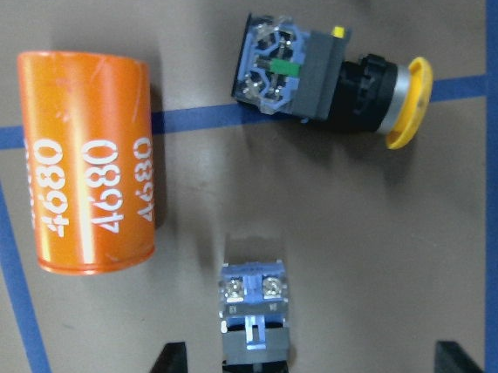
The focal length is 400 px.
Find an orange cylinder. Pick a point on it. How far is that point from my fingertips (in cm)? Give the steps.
Where the fingertips would meet: at (312, 346), depth ≈ 16.0 cm
Orange cylinder: at (85, 111), depth ≈ 13.9 cm
Forward = object depth - fingertip depth = 13.9 - 16.0 = -2.1 cm
Right of the fingertips ≈ -8.0 cm
Down from the fingertips ≈ -8.9 cm
Total distance = sqrt(forward^2 + right^2 + down^2) = sqrt((-2.1)^2 + (-8.0)^2 + (-8.9)^2) = 12.1 cm
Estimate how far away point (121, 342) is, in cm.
20.7
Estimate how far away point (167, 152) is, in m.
0.187
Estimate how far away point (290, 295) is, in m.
0.208
